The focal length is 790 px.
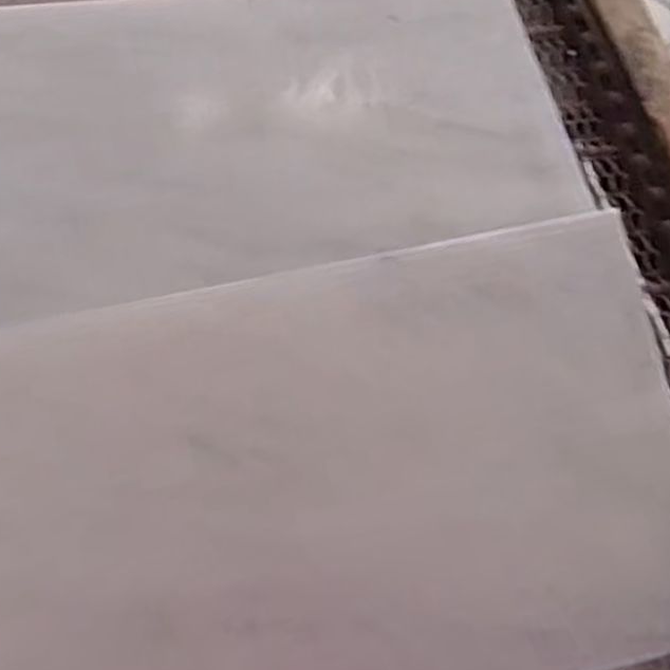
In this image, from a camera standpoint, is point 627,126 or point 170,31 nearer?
point 170,31

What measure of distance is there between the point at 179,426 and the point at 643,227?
40.2 centimetres

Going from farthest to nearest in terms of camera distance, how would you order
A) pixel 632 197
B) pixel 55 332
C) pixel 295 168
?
pixel 632 197
pixel 295 168
pixel 55 332

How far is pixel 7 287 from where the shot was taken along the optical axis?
532mm

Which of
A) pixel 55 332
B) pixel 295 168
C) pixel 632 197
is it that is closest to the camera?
pixel 55 332

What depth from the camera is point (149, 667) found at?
0.55 m

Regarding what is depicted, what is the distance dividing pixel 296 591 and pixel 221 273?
23.3 cm

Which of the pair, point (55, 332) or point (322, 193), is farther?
point (322, 193)

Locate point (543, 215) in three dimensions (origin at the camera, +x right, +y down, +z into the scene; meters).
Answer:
(0.154, -0.095, 0.640)

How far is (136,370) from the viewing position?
22.07 inches

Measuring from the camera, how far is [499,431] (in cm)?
62.1

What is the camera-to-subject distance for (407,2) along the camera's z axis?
68.9 cm

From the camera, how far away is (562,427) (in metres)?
0.64

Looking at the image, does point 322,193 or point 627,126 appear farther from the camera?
point 627,126

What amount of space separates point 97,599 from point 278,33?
45.7 cm

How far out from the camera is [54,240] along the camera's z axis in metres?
0.55

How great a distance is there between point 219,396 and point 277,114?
0.738 ft

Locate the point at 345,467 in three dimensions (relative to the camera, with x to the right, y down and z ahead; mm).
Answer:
(3, 93, 596)

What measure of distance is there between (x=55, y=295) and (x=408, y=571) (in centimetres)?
31.9

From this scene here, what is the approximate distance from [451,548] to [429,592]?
0.112ft

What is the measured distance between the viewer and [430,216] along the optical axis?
621mm

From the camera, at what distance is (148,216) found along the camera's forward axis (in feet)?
1.86

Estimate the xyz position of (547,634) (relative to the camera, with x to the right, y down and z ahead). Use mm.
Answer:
(141, 204, 616)
